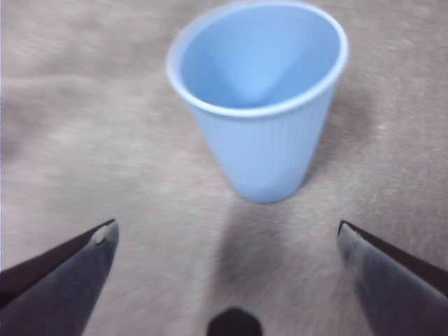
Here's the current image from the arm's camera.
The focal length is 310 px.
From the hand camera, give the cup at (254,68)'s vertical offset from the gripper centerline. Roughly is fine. up: 6 cm
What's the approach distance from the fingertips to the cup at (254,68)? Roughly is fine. 9 cm
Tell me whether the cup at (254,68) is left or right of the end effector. right
